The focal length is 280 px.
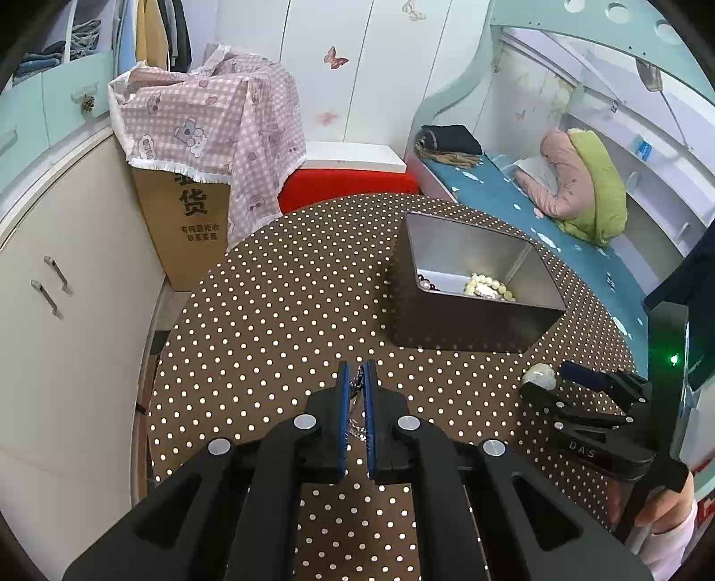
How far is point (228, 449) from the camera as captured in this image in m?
0.06

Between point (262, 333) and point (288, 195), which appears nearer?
point (262, 333)

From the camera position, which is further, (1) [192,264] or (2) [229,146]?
(1) [192,264]

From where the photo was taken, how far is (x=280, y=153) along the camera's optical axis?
105.3 centimetres

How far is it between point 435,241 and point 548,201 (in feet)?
4.57

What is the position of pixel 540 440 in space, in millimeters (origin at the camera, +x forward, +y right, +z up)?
(180, 159, -124)

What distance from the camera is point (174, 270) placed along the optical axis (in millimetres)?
981

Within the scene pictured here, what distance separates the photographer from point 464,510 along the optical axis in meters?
0.04

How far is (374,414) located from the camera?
85 mm

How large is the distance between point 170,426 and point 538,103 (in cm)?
226.4

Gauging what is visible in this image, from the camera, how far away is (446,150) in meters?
1.27

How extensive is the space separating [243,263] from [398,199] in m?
0.24

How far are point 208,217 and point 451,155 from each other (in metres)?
1.22

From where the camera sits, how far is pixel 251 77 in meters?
0.54

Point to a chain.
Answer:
(355,427)

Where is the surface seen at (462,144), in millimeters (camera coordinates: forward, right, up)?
(1262, 564, 848)

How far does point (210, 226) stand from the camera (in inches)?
33.95
